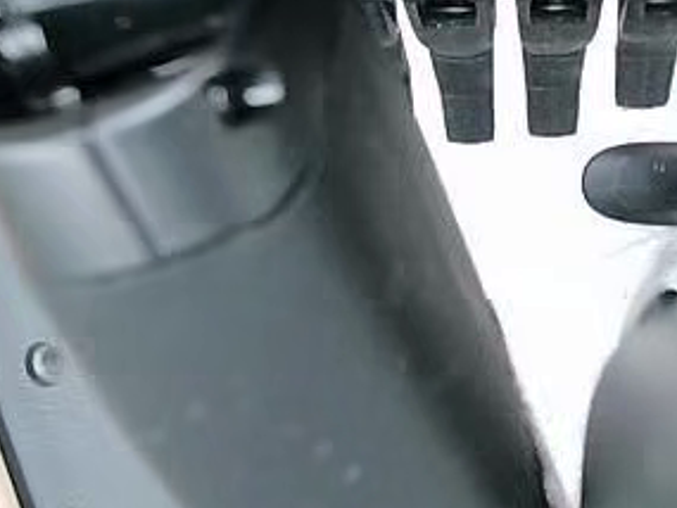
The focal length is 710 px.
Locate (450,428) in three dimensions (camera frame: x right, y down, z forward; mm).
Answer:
(12, 18, 76)

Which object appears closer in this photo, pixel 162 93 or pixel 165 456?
pixel 162 93

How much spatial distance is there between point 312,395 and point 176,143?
0.028m

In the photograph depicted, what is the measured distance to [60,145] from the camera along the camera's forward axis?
0.170ft

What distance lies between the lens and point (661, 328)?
0.121m

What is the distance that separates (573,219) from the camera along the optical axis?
0.582 metres

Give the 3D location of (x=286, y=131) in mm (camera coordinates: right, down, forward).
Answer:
(-4, -9, 55)

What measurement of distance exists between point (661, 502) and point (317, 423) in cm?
5.3

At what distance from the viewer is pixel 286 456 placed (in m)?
0.072

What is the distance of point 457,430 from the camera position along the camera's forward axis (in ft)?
0.252

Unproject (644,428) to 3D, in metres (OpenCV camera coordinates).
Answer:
(0.046, 0.026, 0.102)

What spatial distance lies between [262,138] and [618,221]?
574 millimetres

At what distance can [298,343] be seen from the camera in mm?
64

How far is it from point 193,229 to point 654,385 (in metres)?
0.083

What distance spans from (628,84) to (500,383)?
0.272ft

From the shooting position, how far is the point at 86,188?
0.175 ft

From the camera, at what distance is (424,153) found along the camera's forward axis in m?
0.070

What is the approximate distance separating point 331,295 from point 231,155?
1.6cm

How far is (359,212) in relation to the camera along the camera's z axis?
6.1 cm
